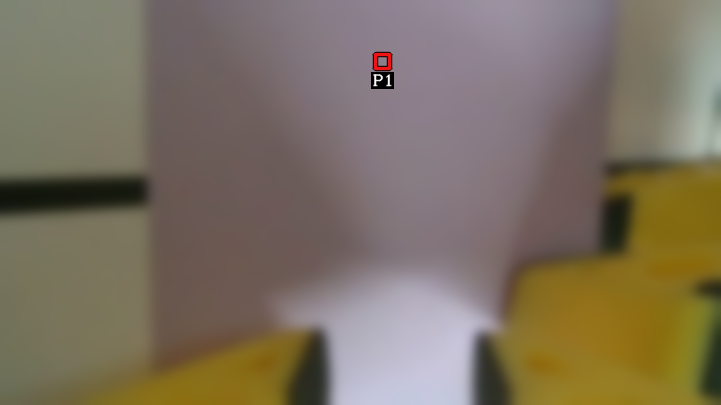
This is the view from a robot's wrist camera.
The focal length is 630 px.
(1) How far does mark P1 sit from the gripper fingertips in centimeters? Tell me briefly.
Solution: Approximately 4.7 cm.
